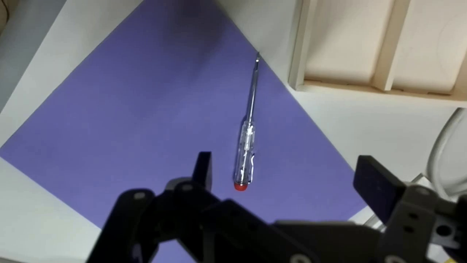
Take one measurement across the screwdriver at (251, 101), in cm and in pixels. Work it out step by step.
True size ≈ 14.5 cm
Edge pixels: (241, 190), (258, 52)
Size in pixels = √((258 − 241)² + (190 − 52)²) = 139 px
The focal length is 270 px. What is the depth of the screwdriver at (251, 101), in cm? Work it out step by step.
Distance = focal length × true size / size in pixels = 270 × 14.5 / 139 = 28.2 cm
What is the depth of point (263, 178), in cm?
30.2
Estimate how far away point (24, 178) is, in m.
0.280
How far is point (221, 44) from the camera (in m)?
0.250
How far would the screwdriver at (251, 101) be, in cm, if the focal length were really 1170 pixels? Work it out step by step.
Distance = focal length × true size / size in pixels = 1170 × 14.5 / 139 = 122.1 cm
